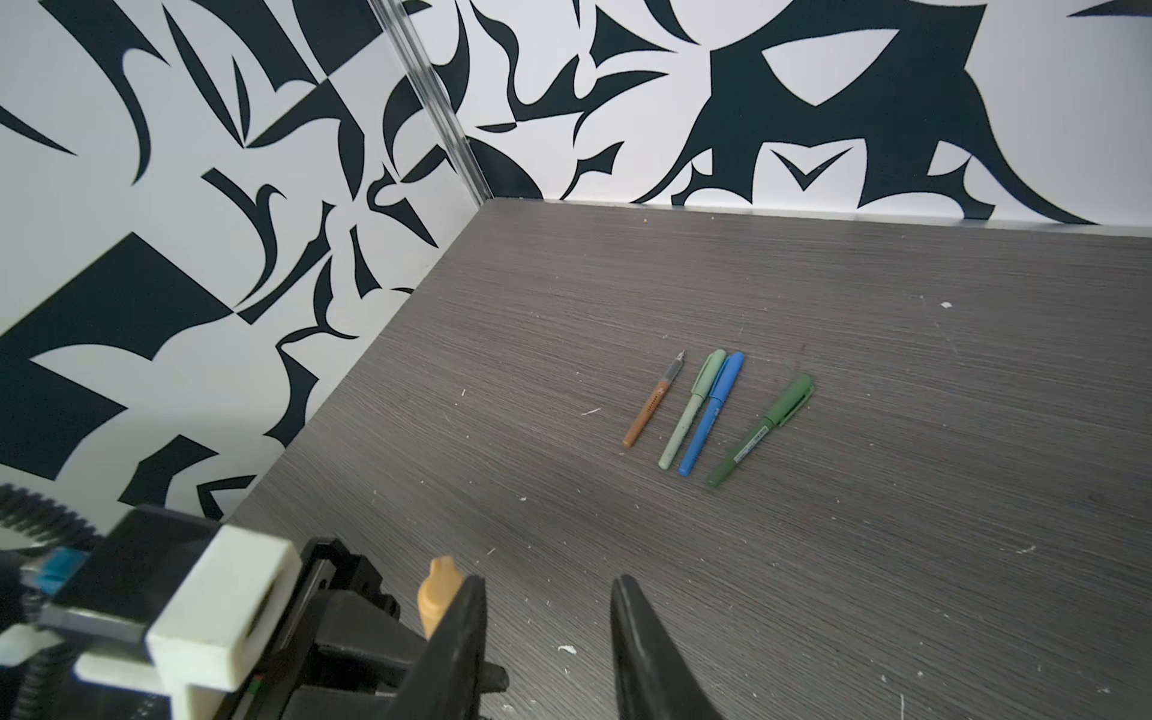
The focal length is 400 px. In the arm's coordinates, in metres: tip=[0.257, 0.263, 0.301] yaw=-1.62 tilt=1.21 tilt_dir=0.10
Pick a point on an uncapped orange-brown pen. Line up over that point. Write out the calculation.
Uncapped orange-brown pen: pixel (651, 405)
Going straight down, the gripper lands at: (690, 687)
Error right in the image ≈ 0.014 m (measured parallel to the ground, though from here the point appears left of the landing spot)
Error up in the image ≈ 0.225 m
Image right, in the arm's axes = (cos(yaw), sin(yaw)) = (cos(-1.62), sin(-1.62)) = (-0.049, -0.999)
Image up, in the arm's axes = (-sin(yaw), cos(yaw)) = (0.999, -0.049)
Move = error right · image right + error up · image up = 0.014 · (-0.049, -0.999) + 0.225 · (0.999, -0.049) = (0.224, -0.025) m
Target = tip + move = (0.257, 0.263) + (0.224, -0.025) = (0.481, 0.238) m
Length of the move = √(0.224² + (-0.025)²) = 0.225 m
Lined up before moving (within 0.02 m)? 0.225 ≥ 0.02, so no
